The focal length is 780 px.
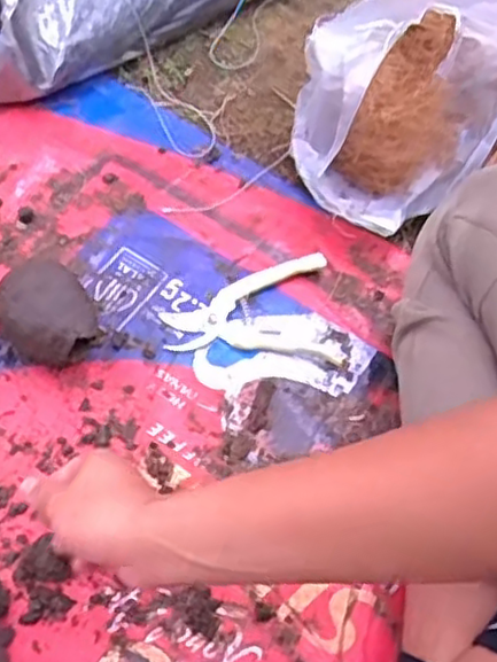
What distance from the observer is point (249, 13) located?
35.21 inches

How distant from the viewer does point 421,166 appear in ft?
2.306

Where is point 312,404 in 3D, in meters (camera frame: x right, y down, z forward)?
(0.056, 0.064, 0.662)

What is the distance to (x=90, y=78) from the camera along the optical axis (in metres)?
0.820

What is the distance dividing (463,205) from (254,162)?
277 millimetres

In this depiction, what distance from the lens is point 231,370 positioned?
2.208 feet

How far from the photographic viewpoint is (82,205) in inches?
29.44

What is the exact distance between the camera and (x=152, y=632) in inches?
21.97

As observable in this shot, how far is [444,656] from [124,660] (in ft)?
0.745

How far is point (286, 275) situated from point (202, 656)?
0.339 m

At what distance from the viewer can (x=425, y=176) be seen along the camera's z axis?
2.346ft

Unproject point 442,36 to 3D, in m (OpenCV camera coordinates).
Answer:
(0.178, -0.267, 0.724)

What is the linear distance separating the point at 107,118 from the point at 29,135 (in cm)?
7.9

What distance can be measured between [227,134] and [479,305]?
14.37 inches

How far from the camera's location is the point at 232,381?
2.189 feet

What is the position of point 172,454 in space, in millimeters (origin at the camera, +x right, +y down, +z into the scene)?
(-61, 102, 626)

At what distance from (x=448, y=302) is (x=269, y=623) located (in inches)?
10.75

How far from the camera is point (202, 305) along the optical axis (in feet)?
2.300
